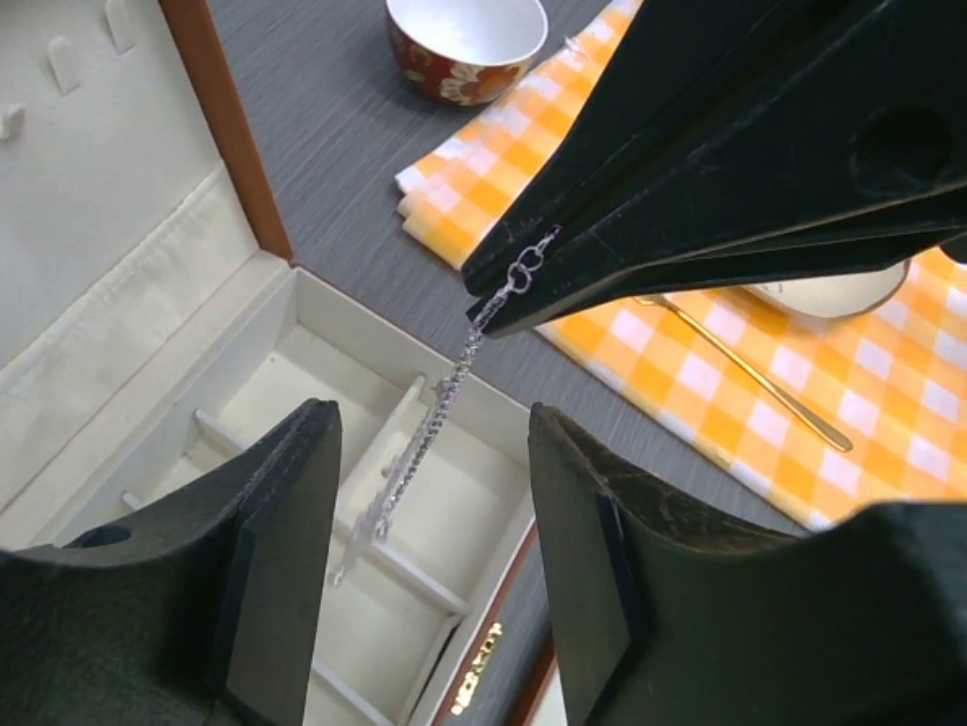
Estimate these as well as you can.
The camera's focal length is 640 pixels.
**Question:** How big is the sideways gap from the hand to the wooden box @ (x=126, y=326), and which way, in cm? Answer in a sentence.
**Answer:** To line the gripper up with the wooden box @ (x=126, y=326), it needs to move 13.1 cm left.

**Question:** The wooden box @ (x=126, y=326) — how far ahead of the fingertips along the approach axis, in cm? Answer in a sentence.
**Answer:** Projected onto the approach axis, the distance from the fingertips to the wooden box @ (x=126, y=326) comes to 9.4 cm.

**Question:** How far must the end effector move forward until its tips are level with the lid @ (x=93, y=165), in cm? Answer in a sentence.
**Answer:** For the fingertips to be even with the lid @ (x=93, y=165), the arm must advance 11.2 cm.

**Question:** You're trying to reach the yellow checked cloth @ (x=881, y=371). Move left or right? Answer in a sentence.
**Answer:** The side of the gripper that the yellow checked cloth @ (x=881, y=371) is on is the right.

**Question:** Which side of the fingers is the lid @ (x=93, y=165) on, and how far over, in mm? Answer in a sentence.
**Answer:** The side offset from the fingertips to the lid @ (x=93, y=165) works out to 122 mm left.

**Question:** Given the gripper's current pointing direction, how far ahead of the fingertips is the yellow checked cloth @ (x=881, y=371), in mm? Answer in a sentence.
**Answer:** Measured along the approach axis, the fingertips are short of the yellow checked cloth @ (x=881, y=371) by 182 mm.

